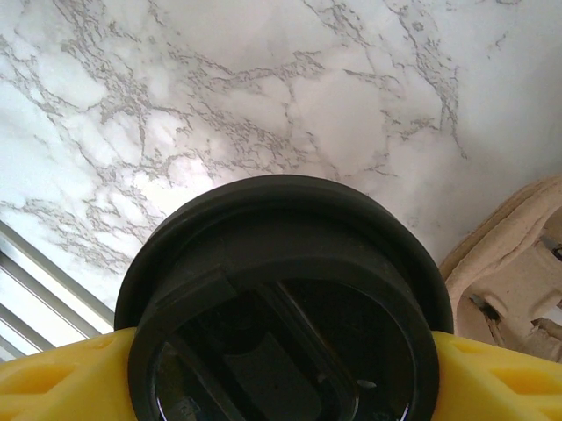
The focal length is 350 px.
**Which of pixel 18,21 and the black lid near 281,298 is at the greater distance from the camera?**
Pixel 18,21.

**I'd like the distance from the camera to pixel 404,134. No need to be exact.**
Approx. 18cm.

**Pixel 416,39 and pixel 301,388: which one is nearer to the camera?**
Pixel 301,388.

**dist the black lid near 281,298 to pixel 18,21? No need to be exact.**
Approx. 21cm.

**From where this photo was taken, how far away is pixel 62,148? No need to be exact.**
Approx. 19cm.

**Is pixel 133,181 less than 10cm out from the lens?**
No.

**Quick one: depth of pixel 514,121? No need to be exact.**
Approx. 18cm.

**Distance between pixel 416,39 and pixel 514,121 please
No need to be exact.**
Approx. 7cm.

